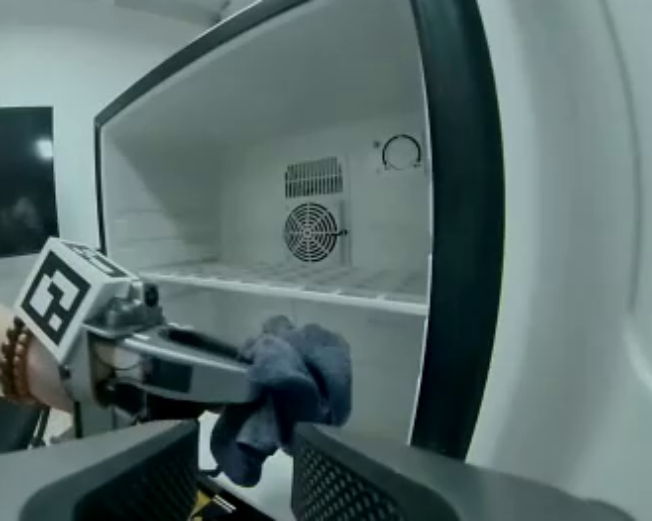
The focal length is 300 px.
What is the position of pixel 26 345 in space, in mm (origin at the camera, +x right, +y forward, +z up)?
(-220, 147, -64)

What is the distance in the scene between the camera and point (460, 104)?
0.09 metres

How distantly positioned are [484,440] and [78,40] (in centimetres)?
243.2

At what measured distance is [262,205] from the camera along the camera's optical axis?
0.45 meters

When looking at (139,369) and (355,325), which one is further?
(355,325)

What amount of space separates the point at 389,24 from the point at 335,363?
0.23 m

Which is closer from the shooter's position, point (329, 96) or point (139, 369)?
point (139, 369)

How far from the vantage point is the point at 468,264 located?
0.09 metres

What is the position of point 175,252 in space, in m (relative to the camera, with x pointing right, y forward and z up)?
(-0.223, 0.407, 0.014)

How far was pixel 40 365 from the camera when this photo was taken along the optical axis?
5.77 inches

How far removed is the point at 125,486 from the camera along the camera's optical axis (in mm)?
48

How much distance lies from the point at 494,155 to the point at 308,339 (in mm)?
158

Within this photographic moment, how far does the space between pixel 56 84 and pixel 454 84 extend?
7.159 feet

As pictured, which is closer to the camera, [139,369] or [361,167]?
[139,369]

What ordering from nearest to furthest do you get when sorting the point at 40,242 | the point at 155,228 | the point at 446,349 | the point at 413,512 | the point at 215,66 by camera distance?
the point at 413,512 → the point at 446,349 → the point at 215,66 → the point at 155,228 → the point at 40,242

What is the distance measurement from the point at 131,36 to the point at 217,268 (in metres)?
2.24

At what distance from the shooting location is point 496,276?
3.36 inches

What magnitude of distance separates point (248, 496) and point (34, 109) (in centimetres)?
171.4

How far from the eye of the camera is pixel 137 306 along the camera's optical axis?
198 mm

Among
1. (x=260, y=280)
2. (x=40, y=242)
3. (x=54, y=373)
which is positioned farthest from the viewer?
(x=40, y=242)

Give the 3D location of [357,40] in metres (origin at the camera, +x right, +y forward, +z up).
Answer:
(0.031, 0.201, 0.162)

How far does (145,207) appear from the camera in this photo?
1.175 ft

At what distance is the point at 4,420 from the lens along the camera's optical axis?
0.50m
